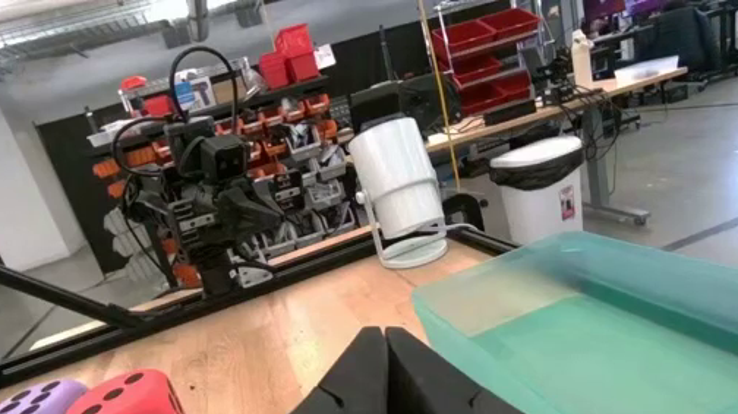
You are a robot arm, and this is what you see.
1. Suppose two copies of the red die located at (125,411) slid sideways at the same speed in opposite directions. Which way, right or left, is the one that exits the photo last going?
Right.
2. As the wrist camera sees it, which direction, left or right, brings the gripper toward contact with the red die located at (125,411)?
Left.
